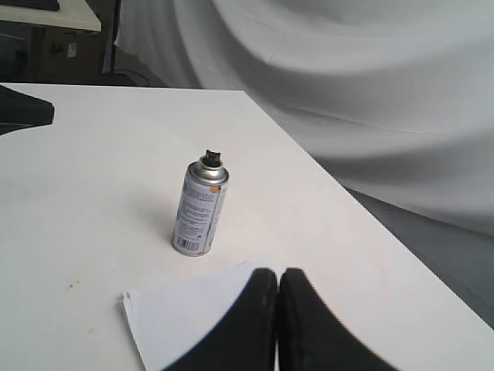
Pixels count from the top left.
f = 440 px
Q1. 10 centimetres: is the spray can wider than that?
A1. No

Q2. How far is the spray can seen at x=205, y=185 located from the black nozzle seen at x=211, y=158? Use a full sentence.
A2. The direct distance between the spray can seen at x=205, y=185 and the black nozzle seen at x=211, y=158 works out to 3.6 centimetres.

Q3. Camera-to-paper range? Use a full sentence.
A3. The range from the camera to the paper is 54.6 centimetres.

